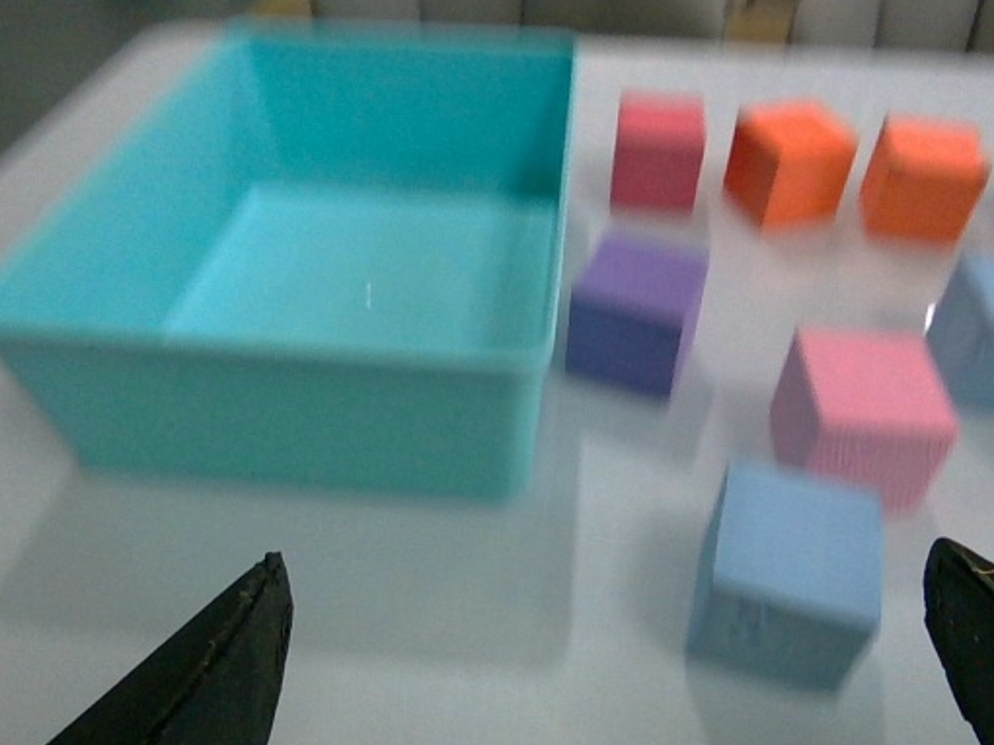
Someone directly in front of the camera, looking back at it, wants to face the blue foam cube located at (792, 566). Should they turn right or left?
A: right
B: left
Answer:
B
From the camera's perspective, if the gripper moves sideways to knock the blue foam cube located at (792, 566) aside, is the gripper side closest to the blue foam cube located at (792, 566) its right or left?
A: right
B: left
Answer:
A
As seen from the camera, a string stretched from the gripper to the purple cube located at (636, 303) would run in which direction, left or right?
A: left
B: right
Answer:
B
